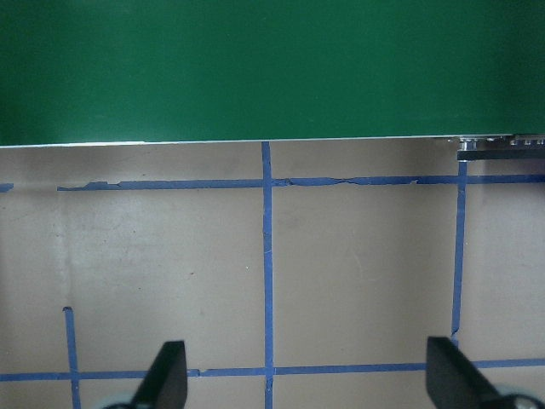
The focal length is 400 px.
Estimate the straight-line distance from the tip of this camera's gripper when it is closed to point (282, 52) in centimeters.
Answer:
30.7

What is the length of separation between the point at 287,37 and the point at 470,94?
19.2 centimetres

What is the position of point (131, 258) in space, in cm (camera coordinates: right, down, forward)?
(-17.6, 6.7, 48.8)

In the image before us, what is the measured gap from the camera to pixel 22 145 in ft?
1.284

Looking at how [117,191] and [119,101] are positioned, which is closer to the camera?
[119,101]

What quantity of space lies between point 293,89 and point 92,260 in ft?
1.044

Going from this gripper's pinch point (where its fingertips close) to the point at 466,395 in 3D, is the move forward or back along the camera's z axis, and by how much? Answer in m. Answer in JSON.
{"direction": "back", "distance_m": 0.046}

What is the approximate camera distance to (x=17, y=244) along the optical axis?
48.2cm

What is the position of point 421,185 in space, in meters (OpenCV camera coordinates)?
(0.180, -0.024, 0.485)

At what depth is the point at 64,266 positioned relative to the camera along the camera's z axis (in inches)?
19.16

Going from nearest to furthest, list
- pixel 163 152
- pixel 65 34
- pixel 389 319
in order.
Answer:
pixel 65 34 < pixel 163 152 < pixel 389 319

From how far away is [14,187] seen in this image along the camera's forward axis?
47.3 cm

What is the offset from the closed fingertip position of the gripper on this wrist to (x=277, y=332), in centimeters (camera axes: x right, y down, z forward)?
(-0.8, 10.6, 34.5)

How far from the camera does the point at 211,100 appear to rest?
0.390 metres

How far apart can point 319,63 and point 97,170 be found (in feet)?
0.940

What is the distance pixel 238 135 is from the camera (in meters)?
0.394

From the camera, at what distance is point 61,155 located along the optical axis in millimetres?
470

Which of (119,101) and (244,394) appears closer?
(119,101)

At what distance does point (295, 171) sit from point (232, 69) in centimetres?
14.6

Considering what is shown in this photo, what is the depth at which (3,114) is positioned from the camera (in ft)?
1.273

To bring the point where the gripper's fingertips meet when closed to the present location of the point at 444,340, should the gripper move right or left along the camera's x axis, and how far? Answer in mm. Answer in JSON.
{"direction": "right", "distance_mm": 48}

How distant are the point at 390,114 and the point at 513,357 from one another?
0.373 metres

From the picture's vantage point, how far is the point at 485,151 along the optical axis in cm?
42.7

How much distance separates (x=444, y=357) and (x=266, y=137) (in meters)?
0.297

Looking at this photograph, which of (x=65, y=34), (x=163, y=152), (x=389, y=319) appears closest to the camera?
(x=65, y=34)

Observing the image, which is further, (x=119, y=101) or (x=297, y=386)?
(x=297, y=386)

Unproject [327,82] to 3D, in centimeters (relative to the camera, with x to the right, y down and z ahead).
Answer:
(5.3, -12.1, 39.2)
